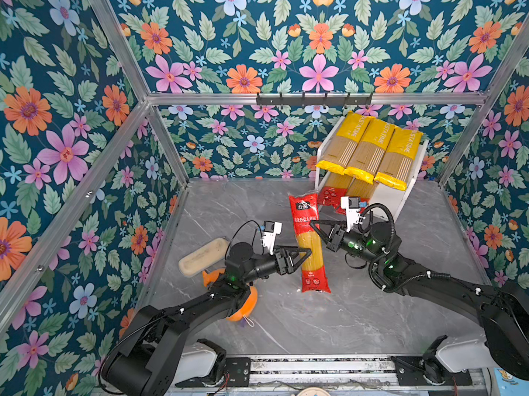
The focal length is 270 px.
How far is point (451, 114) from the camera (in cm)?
101.4
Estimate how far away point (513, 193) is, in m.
0.865
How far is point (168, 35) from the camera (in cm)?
80.5
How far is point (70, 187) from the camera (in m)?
0.672
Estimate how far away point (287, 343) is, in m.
0.814
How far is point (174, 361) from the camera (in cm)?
45.4
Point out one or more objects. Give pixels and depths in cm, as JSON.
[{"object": "black hook rail", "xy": [348, 100], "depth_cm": 93.6}]
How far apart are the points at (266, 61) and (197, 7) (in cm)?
22.7
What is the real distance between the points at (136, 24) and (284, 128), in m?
0.549
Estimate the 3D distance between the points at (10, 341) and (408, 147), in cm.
104.9
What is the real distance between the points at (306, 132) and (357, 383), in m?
0.864
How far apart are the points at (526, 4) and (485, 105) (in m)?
0.292
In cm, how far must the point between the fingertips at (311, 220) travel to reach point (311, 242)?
5.9
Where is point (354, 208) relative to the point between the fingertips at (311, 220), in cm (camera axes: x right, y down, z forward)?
10.5, -3.4, -5.7
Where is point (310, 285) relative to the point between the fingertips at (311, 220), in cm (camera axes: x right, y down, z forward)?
-0.3, 18.6, 2.4
